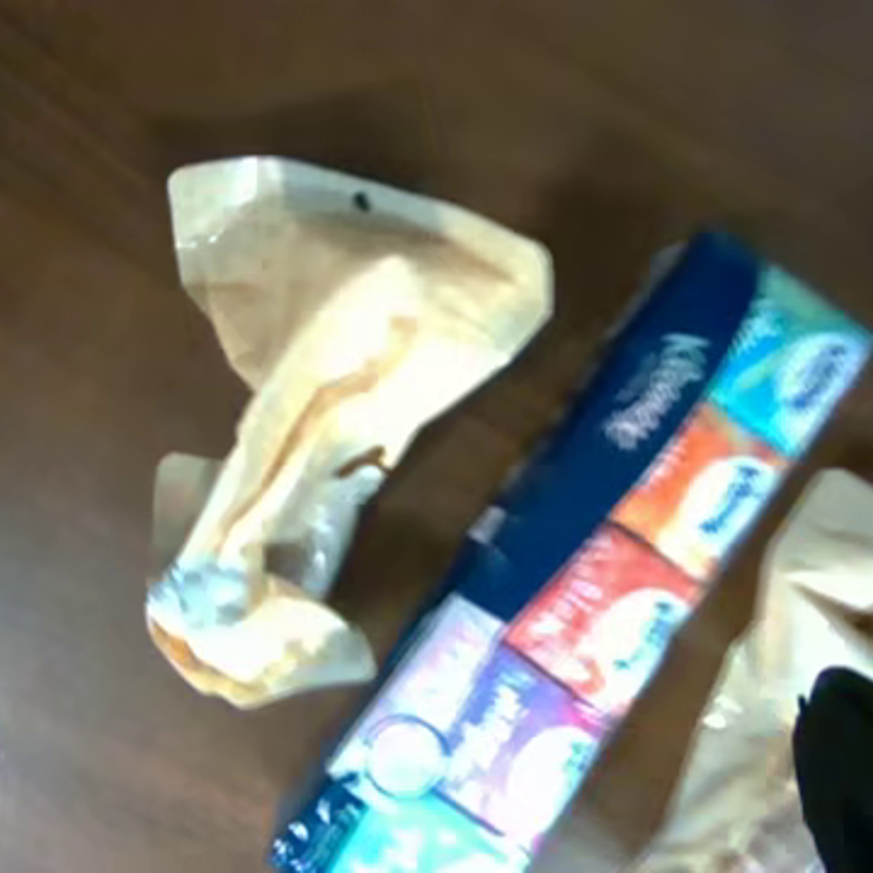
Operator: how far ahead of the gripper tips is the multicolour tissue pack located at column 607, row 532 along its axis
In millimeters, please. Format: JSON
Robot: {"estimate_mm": 153}
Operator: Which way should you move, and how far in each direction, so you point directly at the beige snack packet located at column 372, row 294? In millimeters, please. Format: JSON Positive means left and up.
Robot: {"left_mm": 15, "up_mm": 1}
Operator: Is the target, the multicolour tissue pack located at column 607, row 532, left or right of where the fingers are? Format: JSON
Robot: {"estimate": "right"}
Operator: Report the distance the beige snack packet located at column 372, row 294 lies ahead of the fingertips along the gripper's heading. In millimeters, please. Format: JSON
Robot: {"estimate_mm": 181}
